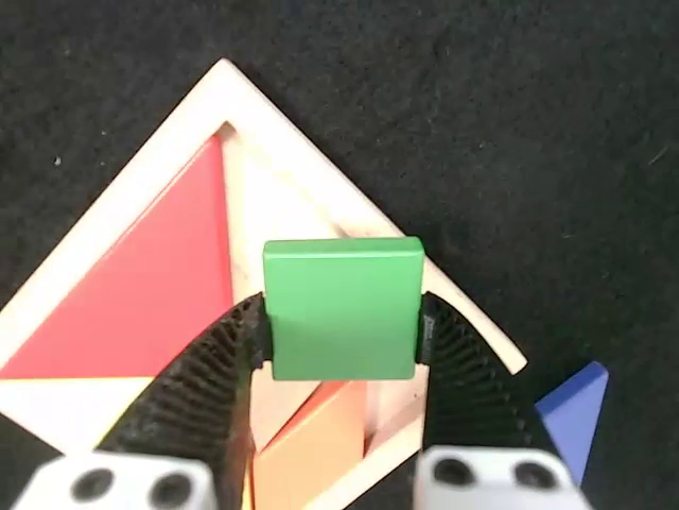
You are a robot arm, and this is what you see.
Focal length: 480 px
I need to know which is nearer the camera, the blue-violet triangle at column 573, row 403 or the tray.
tray
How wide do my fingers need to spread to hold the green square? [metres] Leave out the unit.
0.038
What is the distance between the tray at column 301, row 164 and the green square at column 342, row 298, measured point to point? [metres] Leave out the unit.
0.037
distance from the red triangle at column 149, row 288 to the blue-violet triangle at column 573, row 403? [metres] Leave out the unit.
0.130
